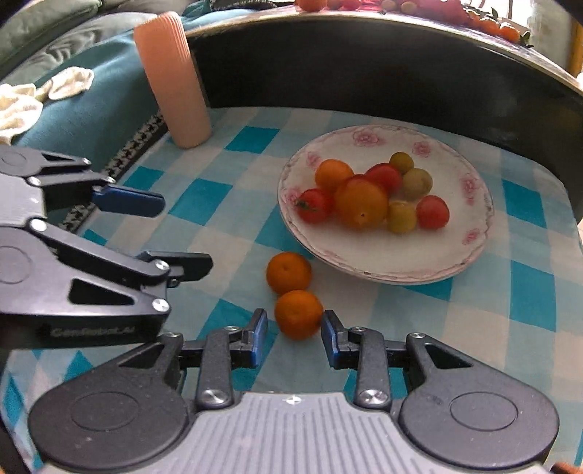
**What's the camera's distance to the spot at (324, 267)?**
0.211 m or so.

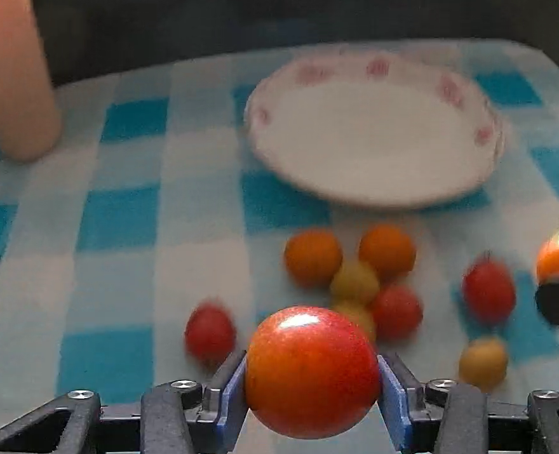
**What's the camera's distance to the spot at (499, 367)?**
0.209 m or so.

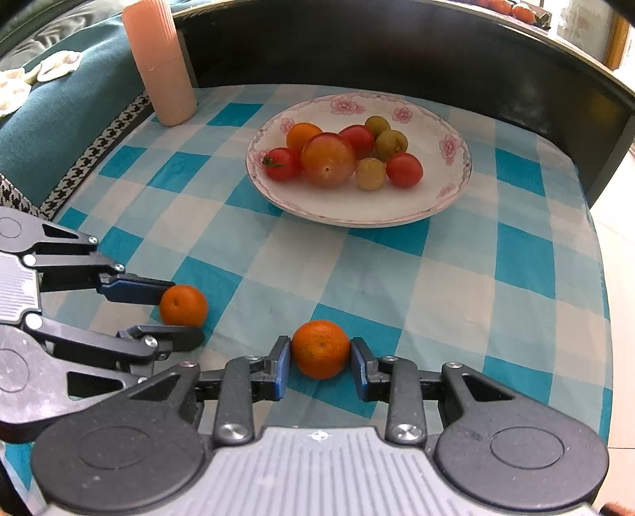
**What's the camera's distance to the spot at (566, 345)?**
0.150 m or so.

